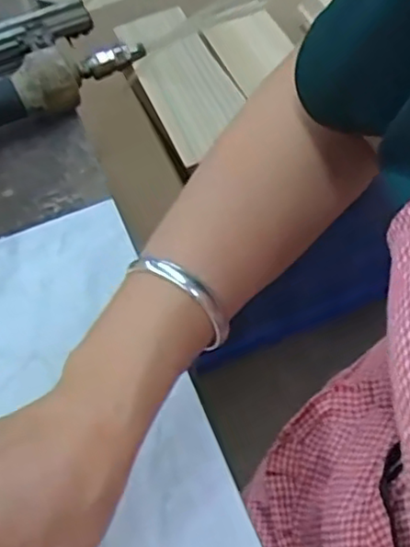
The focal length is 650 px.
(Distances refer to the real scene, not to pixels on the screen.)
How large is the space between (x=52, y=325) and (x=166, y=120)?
47.3 centimetres

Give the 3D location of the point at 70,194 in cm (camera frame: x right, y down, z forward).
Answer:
(-10.5, -6.2, 50.0)

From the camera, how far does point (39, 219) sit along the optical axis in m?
0.49

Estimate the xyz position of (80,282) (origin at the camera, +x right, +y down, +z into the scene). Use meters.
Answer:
(-0.087, 0.006, 0.454)

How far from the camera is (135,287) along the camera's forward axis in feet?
1.04

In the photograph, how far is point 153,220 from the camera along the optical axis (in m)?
0.86

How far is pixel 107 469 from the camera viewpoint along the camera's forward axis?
27.7 centimetres

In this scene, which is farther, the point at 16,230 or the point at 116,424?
the point at 16,230

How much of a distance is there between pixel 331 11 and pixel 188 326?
0.17 metres

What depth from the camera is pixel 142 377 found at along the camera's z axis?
294 millimetres

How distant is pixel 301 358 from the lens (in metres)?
1.08

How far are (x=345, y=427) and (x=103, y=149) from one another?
0.43 meters

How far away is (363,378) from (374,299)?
27.61 inches

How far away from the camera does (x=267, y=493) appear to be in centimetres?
46.1

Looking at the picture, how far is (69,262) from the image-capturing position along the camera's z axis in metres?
0.46

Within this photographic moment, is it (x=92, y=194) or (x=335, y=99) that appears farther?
(x=92, y=194)

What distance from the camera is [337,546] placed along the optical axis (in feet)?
1.25

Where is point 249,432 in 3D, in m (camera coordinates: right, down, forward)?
(0.070, 0.253, 1.063)

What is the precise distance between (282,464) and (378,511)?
0.327 ft

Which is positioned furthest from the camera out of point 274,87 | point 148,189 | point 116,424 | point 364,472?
point 148,189

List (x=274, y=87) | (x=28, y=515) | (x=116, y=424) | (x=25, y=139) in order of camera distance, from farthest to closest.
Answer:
(x=25, y=139) > (x=274, y=87) > (x=116, y=424) > (x=28, y=515)

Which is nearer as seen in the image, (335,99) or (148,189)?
(335,99)

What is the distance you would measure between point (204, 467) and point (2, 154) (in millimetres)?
298
